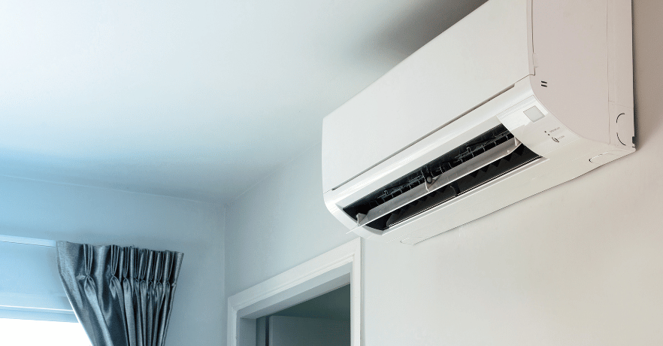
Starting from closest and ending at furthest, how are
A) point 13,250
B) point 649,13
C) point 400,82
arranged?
1. point 649,13
2. point 400,82
3. point 13,250

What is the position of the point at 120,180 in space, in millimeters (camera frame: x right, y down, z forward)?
(-893, 30, 3160)

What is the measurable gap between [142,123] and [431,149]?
1.28m

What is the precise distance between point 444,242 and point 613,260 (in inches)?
22.9

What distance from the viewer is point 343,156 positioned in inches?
78.9

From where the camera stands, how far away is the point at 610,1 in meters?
1.54

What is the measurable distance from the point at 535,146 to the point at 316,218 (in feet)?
4.38

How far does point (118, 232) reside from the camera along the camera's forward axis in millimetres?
3224

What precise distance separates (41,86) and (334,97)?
91 cm

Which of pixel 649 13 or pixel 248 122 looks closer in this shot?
pixel 649 13

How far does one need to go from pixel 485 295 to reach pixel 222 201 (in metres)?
1.87

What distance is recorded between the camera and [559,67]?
144cm

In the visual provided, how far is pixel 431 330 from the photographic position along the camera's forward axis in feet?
6.64

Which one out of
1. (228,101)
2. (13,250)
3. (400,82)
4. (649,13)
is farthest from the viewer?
(13,250)

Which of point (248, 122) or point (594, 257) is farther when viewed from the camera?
point (248, 122)

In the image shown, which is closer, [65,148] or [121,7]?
[121,7]

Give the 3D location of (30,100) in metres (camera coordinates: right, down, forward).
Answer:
(-0.97, -0.23, 2.41)

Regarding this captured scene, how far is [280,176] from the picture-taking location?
119 inches

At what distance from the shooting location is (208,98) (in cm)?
242

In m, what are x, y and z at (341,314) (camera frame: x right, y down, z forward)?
(0.05, 0.67, 3.49)

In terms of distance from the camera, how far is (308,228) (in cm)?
277

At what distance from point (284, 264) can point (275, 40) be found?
1.12 metres

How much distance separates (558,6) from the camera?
4.84 feet
